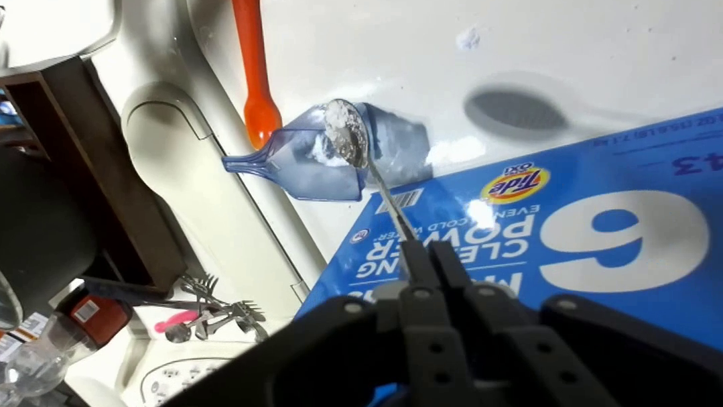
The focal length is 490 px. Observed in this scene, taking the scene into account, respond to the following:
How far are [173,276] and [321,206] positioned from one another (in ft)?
0.831

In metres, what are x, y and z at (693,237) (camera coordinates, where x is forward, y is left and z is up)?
(0.241, -0.158, -0.016)

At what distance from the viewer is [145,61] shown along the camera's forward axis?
48.0 centimetres

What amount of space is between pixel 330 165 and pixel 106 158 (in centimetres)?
30.4

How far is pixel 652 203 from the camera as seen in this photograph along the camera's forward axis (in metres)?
0.274

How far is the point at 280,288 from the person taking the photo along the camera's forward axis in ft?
1.971

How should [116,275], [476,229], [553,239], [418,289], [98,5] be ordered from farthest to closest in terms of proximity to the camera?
[116,275] > [98,5] > [476,229] > [553,239] > [418,289]

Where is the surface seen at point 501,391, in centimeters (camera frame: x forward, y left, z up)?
(9.7, -2.7, -3.7)

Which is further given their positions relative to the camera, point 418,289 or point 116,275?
point 116,275

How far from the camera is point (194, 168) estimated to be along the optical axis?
20.71 inches

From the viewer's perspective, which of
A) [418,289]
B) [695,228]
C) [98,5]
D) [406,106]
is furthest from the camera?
[98,5]

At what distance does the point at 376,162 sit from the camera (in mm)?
450

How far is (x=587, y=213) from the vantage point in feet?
0.956

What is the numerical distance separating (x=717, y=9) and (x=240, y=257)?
1.623ft

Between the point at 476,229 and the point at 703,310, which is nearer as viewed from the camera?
the point at 703,310

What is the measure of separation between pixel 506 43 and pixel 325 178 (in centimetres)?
16.5

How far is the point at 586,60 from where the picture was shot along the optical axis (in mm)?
341

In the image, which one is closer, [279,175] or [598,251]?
[598,251]

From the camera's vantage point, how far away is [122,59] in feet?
1.614

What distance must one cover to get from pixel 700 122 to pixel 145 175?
513 millimetres

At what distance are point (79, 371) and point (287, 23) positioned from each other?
81.9 centimetres

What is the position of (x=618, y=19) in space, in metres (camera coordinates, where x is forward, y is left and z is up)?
(0.320, -0.162, 0.116)

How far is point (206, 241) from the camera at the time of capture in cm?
59.9
